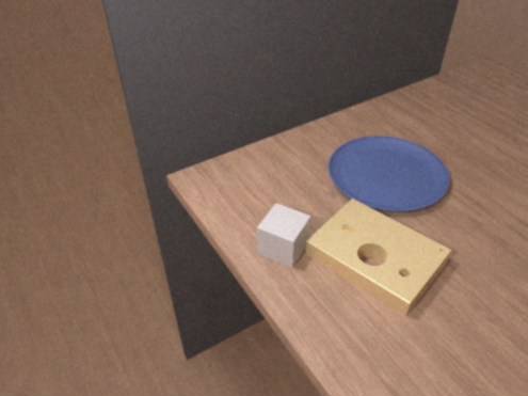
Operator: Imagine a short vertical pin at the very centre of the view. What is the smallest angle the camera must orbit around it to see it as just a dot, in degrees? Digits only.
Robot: 48
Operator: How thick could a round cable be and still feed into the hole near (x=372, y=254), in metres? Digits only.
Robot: 0.05
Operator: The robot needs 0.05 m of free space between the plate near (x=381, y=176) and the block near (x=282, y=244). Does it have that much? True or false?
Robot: True.
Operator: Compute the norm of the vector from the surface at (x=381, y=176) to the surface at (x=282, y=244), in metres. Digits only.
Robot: 0.29
